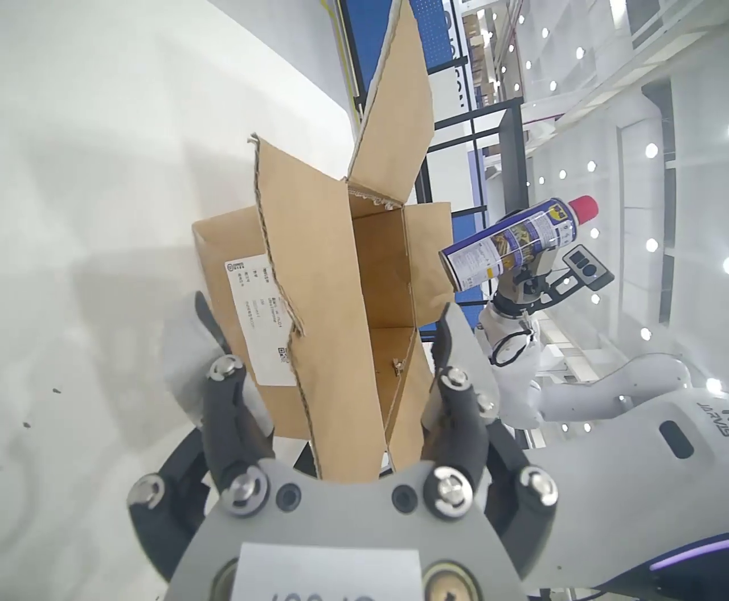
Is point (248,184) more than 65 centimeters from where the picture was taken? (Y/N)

N

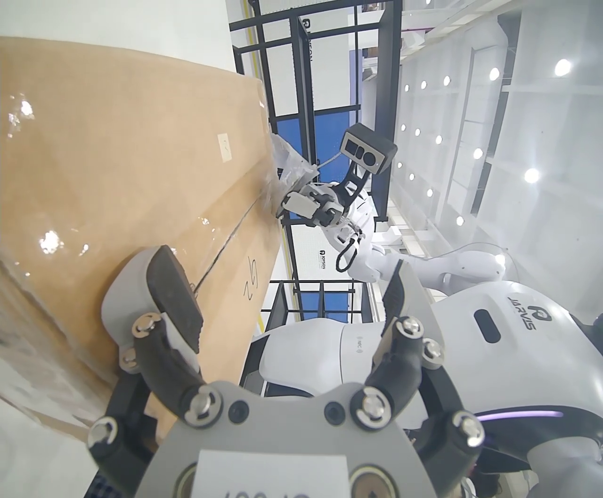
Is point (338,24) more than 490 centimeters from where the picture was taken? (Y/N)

N

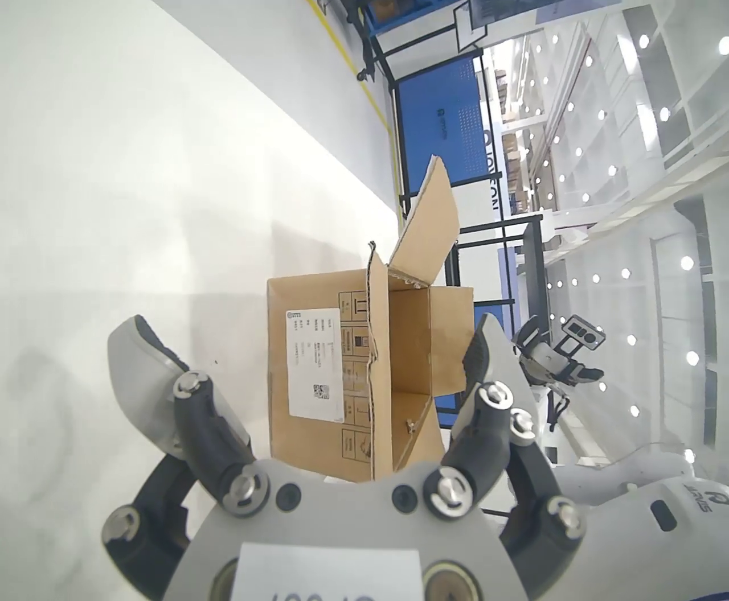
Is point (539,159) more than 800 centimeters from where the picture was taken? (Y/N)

N

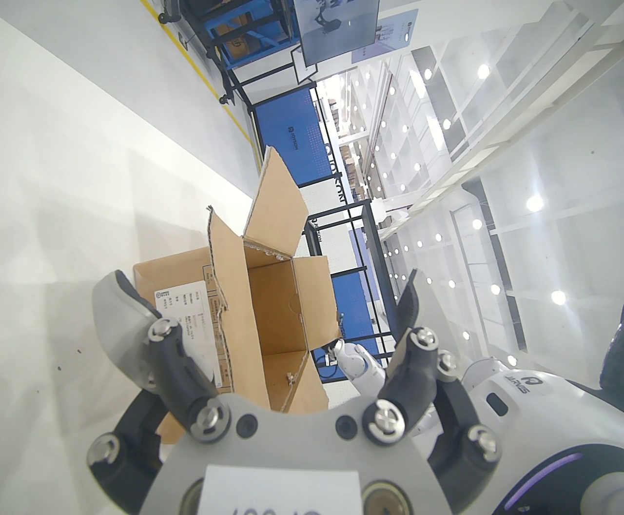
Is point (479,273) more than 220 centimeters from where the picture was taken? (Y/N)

Y

